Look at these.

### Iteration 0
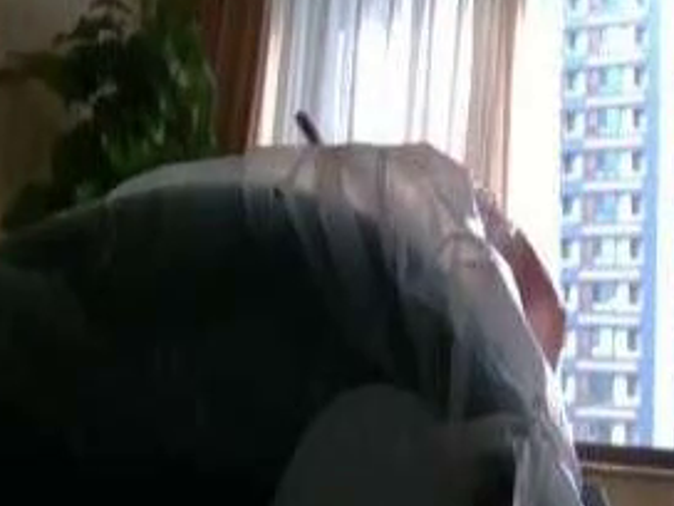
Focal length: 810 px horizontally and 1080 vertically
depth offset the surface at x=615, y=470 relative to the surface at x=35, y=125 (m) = -0.50
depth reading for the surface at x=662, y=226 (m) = 2.89
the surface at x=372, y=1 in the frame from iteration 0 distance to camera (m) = 3.45
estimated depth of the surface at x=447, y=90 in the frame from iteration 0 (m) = 3.19

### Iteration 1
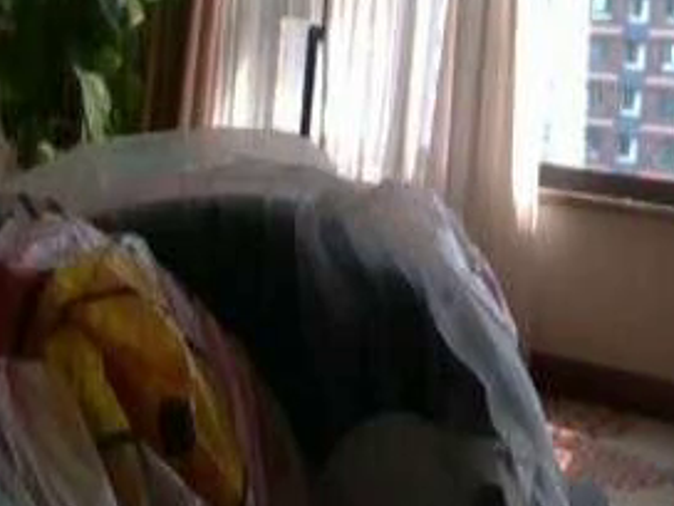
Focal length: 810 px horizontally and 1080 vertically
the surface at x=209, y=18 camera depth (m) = 2.96
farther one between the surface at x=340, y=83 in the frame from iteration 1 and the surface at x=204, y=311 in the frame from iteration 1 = surface at x=340, y=83 in the frame from iteration 1
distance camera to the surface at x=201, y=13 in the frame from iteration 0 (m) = 3.66
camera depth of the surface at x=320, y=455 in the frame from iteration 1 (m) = 0.23
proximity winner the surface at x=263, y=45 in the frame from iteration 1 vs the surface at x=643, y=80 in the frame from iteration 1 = surface at x=643, y=80 in the frame from iteration 1
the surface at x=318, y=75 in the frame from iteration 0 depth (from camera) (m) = 3.49
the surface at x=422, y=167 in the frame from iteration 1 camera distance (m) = 2.48
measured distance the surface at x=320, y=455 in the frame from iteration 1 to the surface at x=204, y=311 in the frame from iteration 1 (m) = 0.04
